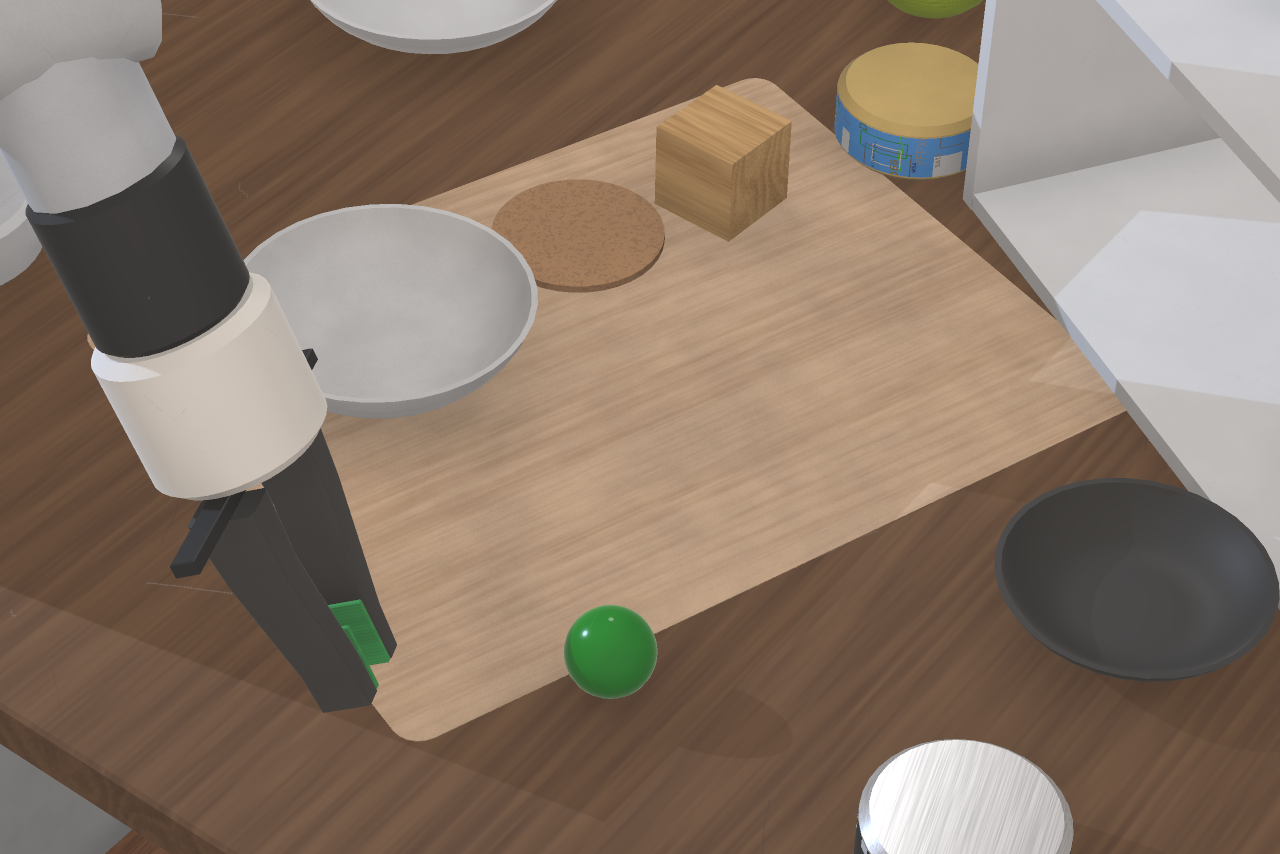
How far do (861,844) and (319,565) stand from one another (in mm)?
243

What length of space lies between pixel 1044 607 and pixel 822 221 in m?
0.29

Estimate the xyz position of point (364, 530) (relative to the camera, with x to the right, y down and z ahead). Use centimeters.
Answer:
(-12.5, 4.7, 124.5)

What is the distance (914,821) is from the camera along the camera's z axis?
107.9 cm

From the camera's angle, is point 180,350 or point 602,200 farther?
point 602,200

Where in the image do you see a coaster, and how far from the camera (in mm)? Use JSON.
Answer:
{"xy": [582, 234], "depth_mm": 1402}

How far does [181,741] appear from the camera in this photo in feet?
3.77

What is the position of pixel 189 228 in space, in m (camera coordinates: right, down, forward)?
(-0.151, -0.066, 0.916)

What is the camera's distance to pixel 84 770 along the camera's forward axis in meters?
1.15

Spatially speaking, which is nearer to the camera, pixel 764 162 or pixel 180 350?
pixel 180 350

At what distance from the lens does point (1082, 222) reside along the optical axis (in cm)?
140.7

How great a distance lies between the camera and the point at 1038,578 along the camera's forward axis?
1219 mm

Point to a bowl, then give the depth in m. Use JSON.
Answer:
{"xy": [399, 304], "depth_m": 1.358}

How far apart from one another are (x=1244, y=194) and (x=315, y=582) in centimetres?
62.0

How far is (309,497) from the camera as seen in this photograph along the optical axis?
3.309 feet

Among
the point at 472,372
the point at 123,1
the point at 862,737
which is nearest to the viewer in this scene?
the point at 123,1

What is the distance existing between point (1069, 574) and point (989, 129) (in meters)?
0.28

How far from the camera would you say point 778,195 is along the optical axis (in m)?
1.43

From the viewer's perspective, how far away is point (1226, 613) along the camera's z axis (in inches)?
47.42
